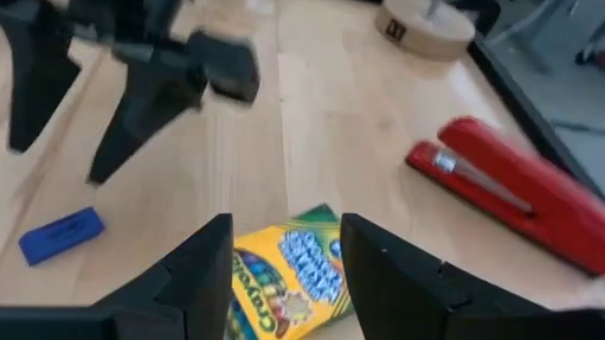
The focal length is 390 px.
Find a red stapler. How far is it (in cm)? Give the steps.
Pixel: (499, 175)
Edges: (507, 224), (546, 160)
Size in the image = √((546 - 507)² + (224 - 160)²) = 75 px
Real size ≈ 6.2 cm
Depth = focal length · real size / size in the image = 390 · 6.2 / 75 = 32.2 cm
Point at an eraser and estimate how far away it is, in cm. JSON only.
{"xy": [49, 241], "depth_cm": 24.6}
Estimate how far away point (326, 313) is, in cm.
22.7
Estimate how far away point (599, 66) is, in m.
2.76
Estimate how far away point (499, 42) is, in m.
2.73
